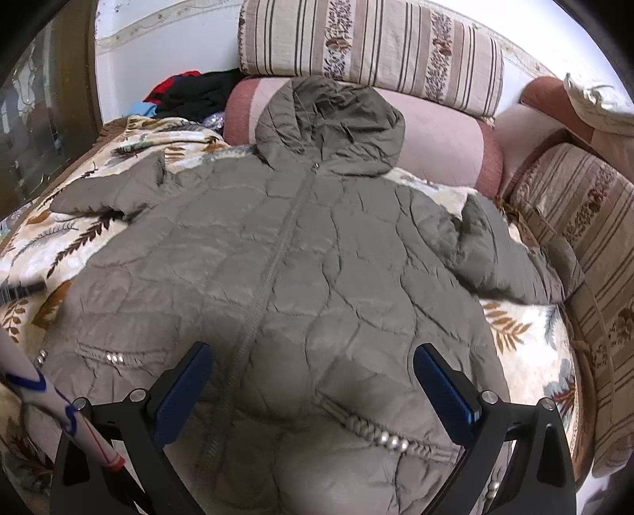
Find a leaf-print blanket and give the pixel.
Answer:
(518,340)

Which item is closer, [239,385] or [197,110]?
[239,385]

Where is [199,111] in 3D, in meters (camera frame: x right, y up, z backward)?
(-0.348, 0.494, -0.564)

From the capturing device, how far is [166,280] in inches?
8.81

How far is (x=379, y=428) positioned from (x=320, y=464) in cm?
5.1

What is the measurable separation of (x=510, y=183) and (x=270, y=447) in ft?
2.611

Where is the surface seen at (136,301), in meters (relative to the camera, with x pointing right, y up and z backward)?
(-0.181, -0.029, -0.201)

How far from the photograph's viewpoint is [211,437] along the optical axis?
13.6 cm

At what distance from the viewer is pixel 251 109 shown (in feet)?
1.669

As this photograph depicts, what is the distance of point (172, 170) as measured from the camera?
42.1 cm

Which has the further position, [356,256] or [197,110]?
[197,110]

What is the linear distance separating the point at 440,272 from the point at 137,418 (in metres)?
0.325

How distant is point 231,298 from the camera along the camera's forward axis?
0.737ft

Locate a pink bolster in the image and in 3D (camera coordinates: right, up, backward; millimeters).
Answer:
(440, 146), at (320, 319, -493)

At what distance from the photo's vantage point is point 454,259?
0.928 feet

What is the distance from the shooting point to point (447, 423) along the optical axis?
0.220ft

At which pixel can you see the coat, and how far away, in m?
(293, 277), 0.251 m

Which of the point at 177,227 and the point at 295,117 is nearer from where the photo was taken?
the point at 177,227

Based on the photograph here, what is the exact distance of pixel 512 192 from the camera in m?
0.496

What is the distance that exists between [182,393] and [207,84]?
0.866 m
